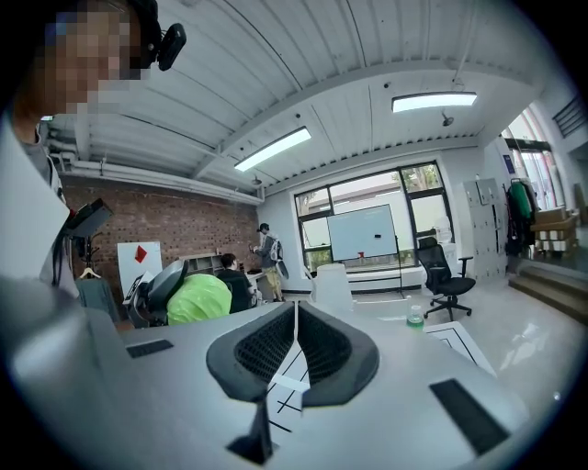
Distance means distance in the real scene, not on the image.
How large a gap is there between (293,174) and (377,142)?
1939 millimetres

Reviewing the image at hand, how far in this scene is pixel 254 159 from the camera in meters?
1.758

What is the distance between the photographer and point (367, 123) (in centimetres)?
162.5

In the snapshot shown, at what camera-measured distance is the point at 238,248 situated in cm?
315.3

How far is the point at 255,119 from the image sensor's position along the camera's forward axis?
1.376 m

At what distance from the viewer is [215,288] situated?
0.162 metres

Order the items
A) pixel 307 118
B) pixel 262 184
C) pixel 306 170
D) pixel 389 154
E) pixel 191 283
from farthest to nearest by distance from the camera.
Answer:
pixel 262 184 > pixel 306 170 > pixel 389 154 > pixel 307 118 > pixel 191 283

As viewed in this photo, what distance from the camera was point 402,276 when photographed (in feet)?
7.339

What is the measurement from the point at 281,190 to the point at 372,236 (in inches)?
94.79

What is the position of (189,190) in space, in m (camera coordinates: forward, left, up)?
(2.113, 1.914, 0.817)

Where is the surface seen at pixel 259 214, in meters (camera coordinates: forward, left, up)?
(3.946, 1.025, 0.608)

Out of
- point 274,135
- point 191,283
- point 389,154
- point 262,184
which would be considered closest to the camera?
point 191,283

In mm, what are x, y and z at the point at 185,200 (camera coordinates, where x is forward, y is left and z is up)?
(2165, 2053, 650)

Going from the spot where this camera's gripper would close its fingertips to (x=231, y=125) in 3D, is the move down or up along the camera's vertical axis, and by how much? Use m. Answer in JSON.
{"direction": "up", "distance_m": 1.485}

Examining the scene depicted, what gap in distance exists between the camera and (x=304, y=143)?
2.079 metres

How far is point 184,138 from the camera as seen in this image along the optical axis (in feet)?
4.453

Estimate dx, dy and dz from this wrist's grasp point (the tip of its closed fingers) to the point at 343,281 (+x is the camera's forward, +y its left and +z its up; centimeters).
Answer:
(41.1, -19.9, -13.0)

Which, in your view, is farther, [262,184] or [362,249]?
[262,184]

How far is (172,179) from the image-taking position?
5.517 ft

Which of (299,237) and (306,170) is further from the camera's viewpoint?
(299,237)

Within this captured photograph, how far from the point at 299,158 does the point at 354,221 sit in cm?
161.4

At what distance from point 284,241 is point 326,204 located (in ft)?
4.729

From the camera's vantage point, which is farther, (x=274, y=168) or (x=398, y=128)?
(x=274, y=168)

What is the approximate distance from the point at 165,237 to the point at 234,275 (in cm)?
141.4

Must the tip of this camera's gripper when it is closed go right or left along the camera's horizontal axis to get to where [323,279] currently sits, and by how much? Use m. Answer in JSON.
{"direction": "right", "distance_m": 0.121}

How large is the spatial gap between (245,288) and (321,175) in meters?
2.702

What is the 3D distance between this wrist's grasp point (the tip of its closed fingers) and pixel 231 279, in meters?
1.817
